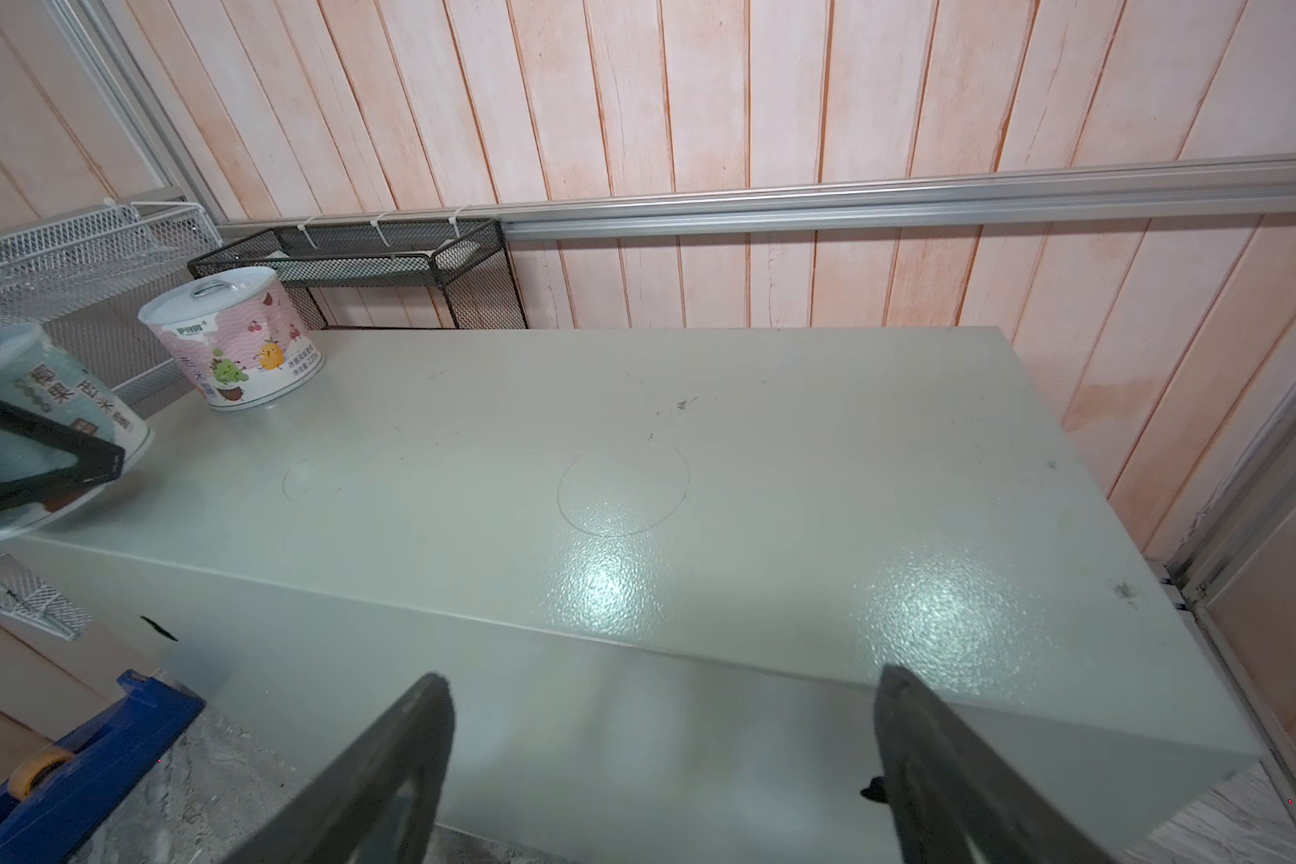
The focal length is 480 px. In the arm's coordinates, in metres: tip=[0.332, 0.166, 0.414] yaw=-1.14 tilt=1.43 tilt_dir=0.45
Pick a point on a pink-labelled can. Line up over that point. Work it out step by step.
Pink-labelled can: at (230, 328)
Where the gripper would land: (678, 810)
Offset right in the image: about -0.254 m
Offset up in the image: about 0.227 m
Image right, in the arm's axes = (cos(yaw), sin(yaw)) = (cos(-1.14), sin(-1.14)) = (0.418, -0.909)
Image up, in the arm's axes = (-sin(yaw), cos(yaw)) = (0.909, 0.418)
Move = offset right * image right + offset up * image up = -0.254 * (0.418, -0.909) + 0.227 * (0.909, 0.418) = (0.100, 0.326) m
New position = tip + move = (0.332, 0.166) + (0.100, 0.326) = (0.432, 0.492) m
Length of the move = sqrt(0.100^2 + 0.326^2) = 0.341 m
Lined up already (within 0.02 m)? 0.341 >= 0.02, so no
